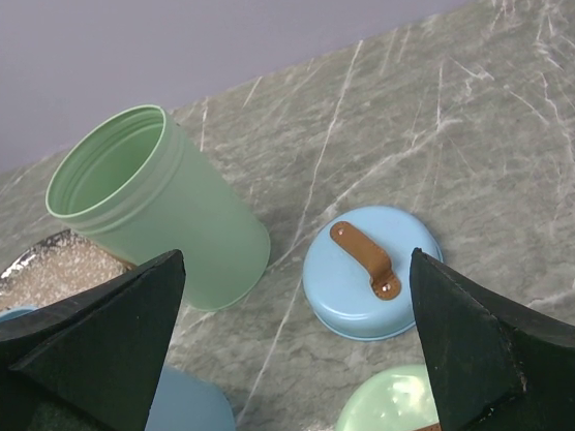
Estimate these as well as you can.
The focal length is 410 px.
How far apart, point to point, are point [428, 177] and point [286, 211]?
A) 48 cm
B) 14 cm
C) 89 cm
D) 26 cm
B
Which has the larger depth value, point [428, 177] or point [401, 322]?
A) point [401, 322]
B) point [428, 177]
B
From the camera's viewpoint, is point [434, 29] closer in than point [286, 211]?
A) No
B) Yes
A
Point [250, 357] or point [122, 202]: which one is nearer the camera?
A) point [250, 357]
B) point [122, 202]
B
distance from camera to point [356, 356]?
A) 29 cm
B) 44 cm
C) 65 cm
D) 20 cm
A
